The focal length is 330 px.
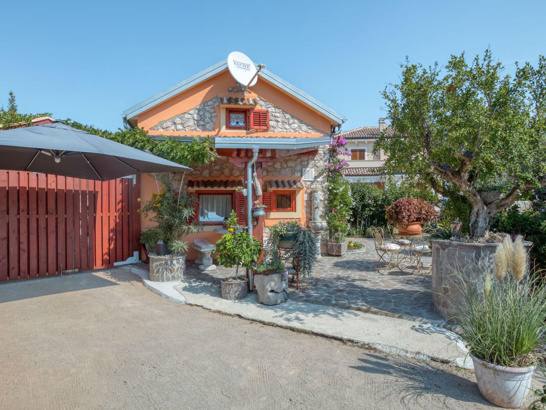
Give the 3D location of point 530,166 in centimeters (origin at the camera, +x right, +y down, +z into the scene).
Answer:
(329, -50, 436)

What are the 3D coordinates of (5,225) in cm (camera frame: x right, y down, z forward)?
(-519, 39, 609)

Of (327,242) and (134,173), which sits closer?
(134,173)

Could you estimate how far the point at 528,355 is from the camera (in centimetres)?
300

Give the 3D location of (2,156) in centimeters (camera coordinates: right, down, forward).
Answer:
(-476, -85, 550)

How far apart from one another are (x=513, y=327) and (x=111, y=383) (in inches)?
145

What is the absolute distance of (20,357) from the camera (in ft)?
11.6

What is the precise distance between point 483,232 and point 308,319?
2849 millimetres

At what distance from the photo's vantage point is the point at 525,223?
5196 mm

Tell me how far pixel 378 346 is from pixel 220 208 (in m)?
6.38

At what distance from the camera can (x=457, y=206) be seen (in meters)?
6.03

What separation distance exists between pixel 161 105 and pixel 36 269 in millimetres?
5113

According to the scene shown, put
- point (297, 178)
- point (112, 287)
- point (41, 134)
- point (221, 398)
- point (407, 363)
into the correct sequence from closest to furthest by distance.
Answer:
point (221, 398) < point (407, 363) < point (41, 134) < point (112, 287) < point (297, 178)

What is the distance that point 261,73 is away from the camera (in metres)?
9.58

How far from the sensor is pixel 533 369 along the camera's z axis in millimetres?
2987

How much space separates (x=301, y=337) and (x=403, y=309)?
6.02 ft

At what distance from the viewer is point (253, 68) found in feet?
29.8

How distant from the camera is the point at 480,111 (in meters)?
4.48

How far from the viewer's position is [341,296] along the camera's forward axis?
5840mm

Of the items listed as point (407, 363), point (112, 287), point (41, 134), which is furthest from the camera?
point (112, 287)

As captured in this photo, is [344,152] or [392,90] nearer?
[392,90]

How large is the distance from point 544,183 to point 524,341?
8.23 ft

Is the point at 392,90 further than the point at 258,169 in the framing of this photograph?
No
